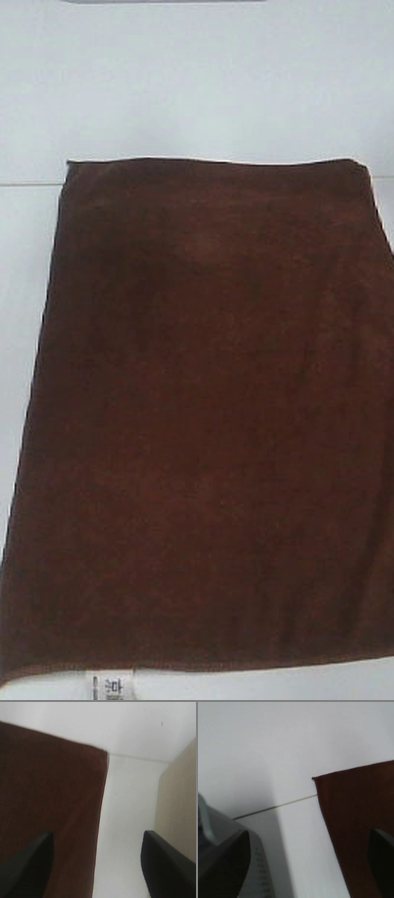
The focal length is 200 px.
Input: Looking down the gripper's axis, how far ahead of the tips is the basket at pixel (203, 820) in inches? Leave out the unit.
Output: 4.0
Input: Need the left-right offset of the basket at pixel (203, 820) wrt the fingertips. In inches, please. Leave out the unit. Positive means right.
Output: -4.6
